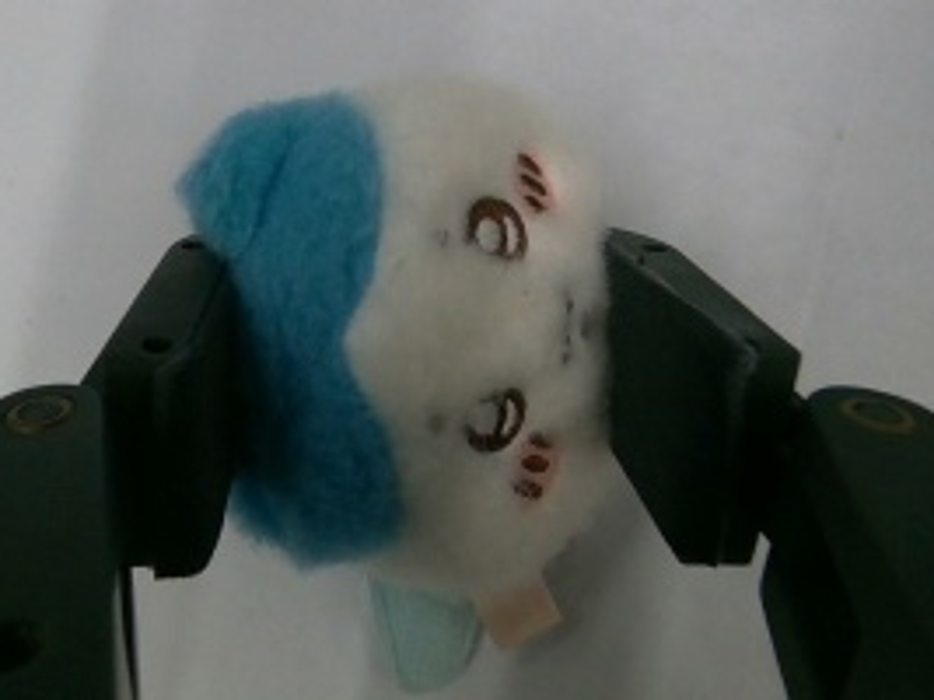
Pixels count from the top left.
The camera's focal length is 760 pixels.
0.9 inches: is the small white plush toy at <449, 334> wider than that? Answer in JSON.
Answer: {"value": true}
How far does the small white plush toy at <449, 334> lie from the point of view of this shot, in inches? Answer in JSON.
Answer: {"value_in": 2.9}
